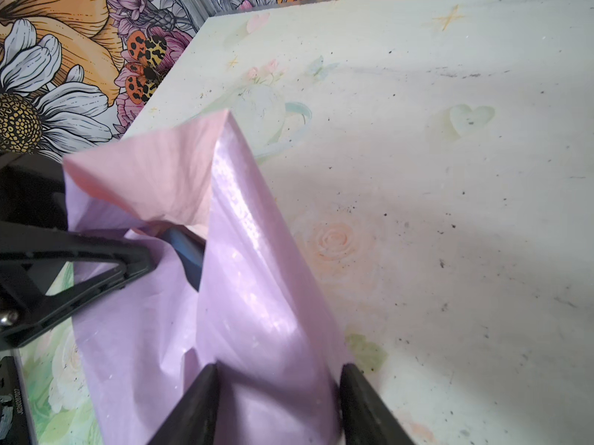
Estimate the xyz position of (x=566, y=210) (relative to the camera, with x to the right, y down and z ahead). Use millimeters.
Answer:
(185, -7, 187)

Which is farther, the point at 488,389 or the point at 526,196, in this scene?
the point at 526,196

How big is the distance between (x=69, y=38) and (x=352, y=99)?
55.5cm

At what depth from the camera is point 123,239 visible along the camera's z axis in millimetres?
129

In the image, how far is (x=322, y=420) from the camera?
0.077m

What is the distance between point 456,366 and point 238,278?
172mm

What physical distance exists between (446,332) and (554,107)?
192 mm

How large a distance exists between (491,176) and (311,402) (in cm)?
22.2

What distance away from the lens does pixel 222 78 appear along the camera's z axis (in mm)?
450

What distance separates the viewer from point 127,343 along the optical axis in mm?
117

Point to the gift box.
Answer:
(187,250)

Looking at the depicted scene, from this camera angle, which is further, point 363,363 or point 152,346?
point 363,363

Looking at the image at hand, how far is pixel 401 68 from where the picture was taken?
0.299m

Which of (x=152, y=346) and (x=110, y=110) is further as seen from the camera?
(x=110, y=110)

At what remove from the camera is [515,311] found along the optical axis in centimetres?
17.2

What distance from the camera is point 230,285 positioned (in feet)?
0.264

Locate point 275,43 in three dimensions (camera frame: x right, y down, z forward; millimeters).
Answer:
(-38, -277, 428)

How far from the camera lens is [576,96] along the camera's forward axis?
0.713ft
